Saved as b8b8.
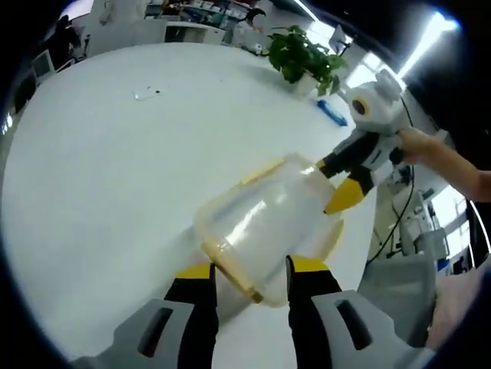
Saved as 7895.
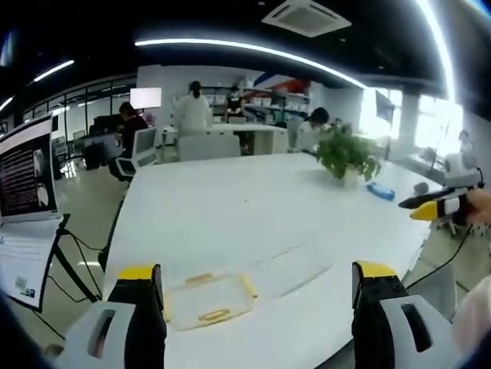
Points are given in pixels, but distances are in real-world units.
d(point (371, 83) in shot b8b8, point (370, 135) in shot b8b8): 0.077 meters.
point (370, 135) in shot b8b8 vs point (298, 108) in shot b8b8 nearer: Point (370, 135) in shot b8b8.
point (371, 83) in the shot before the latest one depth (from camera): 0.134 meters.
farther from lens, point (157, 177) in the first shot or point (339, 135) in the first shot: Point (339, 135) in the first shot.
